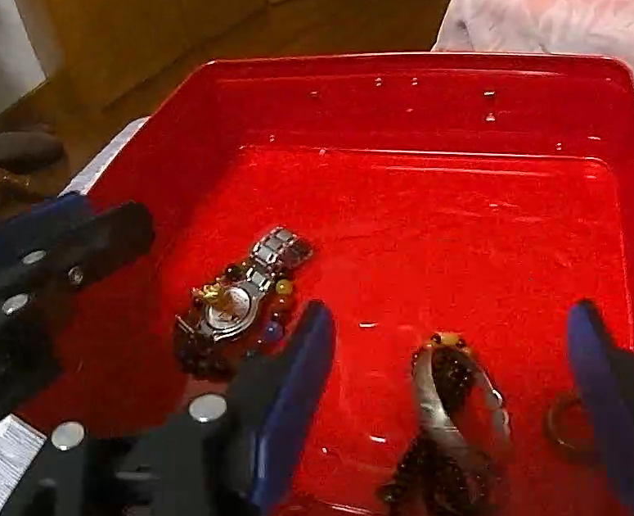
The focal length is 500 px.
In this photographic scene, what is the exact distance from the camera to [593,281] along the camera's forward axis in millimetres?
204

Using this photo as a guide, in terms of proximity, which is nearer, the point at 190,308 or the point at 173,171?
the point at 190,308

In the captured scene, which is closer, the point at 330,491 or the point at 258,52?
the point at 330,491

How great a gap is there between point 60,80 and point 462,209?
1.647m

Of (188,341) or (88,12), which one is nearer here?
(188,341)

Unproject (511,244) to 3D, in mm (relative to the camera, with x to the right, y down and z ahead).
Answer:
(94, -6, 231)

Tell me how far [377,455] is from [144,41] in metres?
1.561

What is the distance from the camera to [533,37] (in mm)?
535

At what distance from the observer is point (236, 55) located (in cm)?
152.4

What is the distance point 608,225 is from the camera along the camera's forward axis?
0.724 feet

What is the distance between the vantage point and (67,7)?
1.203 m

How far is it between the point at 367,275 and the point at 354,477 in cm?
9.9

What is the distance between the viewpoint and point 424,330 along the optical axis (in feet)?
0.703

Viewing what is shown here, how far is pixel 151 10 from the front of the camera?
139.5 cm

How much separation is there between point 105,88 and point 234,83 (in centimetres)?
134.8

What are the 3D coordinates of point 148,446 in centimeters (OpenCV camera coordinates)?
(-3.2, 3.4, 8.4)

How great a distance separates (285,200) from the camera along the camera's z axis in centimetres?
29.3

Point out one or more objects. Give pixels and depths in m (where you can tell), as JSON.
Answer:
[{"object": "small ring", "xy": [564, 425]}, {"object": "dark bead strand", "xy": [430, 488]}, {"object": "red tray", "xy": [418, 78], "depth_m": 0.251}]
